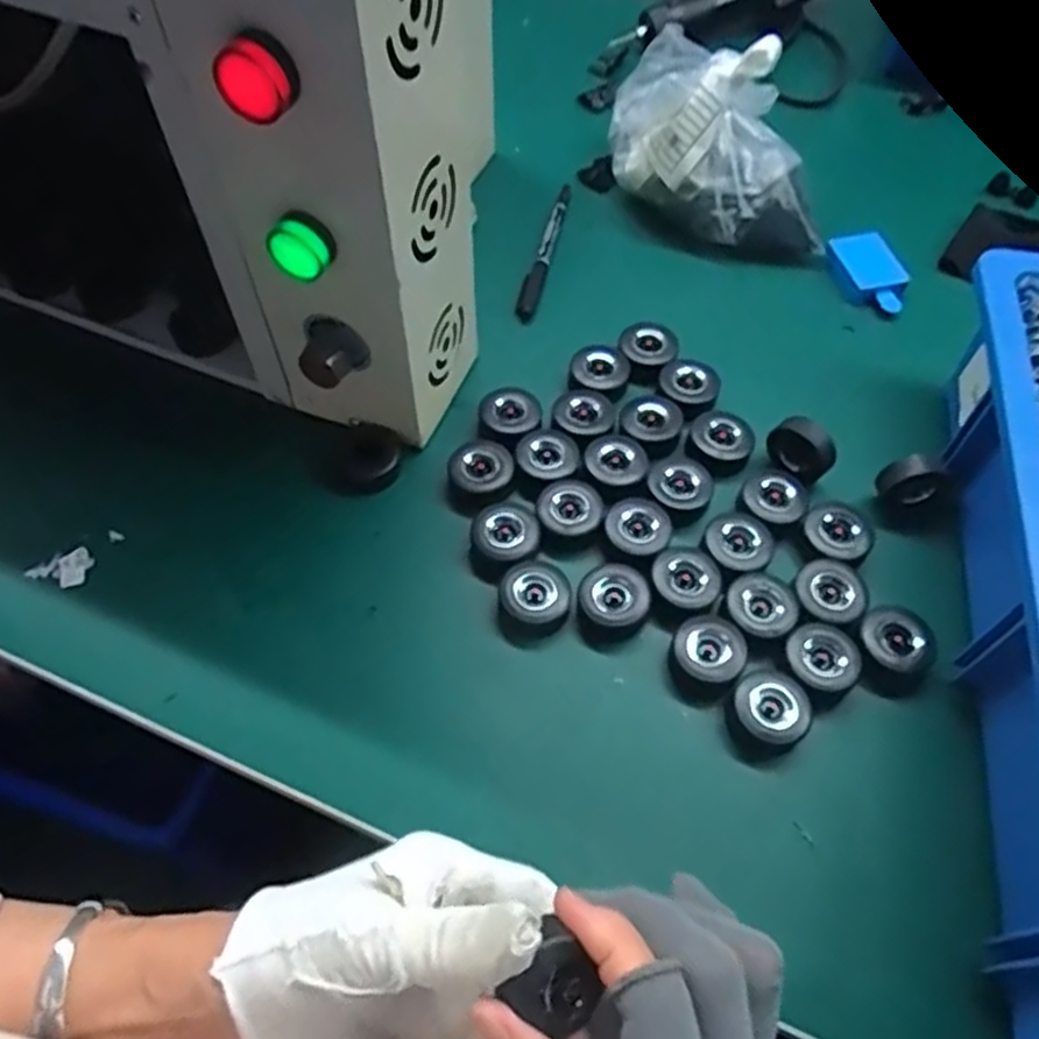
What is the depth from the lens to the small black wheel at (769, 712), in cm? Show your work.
Edge pixels: (769, 669), (769, 754)
Actual span across the line of sight ≈ 4.2 cm
Span in pixels = 754 - 669 = 85 px
Focal length ≈ 800 px
Distance from the camera = focal length × actual span / span in pixels = 800 × 4.2 / 85 = 39.5 cm
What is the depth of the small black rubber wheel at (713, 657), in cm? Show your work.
Edge pixels: (708, 614), (708, 700)
Actual span across the line of sight ≈ 4.4 cm
Span in pixels = 700 - 614 = 86 px
Distance from the camera = focal length × actual span / span in pixels = 800 × 4.4 / 86 = 40.9 cm
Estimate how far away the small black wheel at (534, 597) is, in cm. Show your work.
Edge pixels: (533, 560), (533, 641)
Actual span across the line of sight ≈ 4.3 cm
Span in pixels = 641 - 560 = 81 px
Distance from the camera = focal length × actual span / span in pixels = 800 × 4.3 / 81 = 42.5 cm
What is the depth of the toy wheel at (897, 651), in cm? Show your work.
Edge pixels: (897, 606), (897, 697)
Actual span across the line of sight ≈ 4.6 cm
Span in pixels = 697 - 606 = 91 px
Distance from the camera = focal length × actual span / span in pixels = 800 × 4.6 / 91 = 40.4 cm
